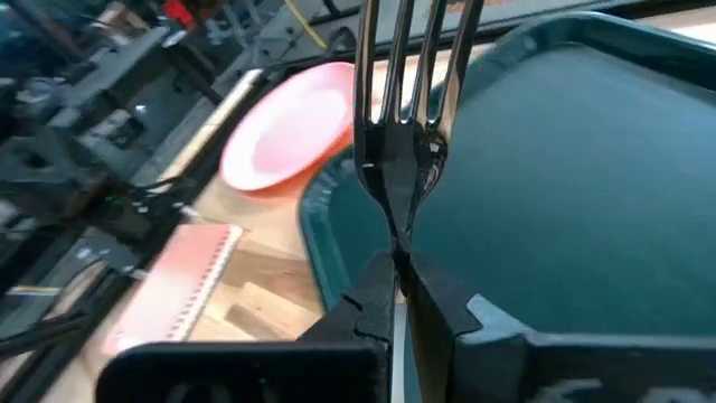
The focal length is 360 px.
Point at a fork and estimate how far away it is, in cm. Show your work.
Pixel: (398, 144)
Edges: (354, 118), (448, 141)
Size in the image = √((448 - 354)² + (141 - 118)²) = 97 px
Physical size ≈ 2.8 cm
Depth = focal length × physical size / size in the image = 360 × 2.8 / 97 = 10.4 cm
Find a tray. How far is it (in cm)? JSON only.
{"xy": [567, 213], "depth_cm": 26.8}
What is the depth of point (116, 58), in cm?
91.5
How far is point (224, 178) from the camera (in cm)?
55.8
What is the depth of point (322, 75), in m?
0.574
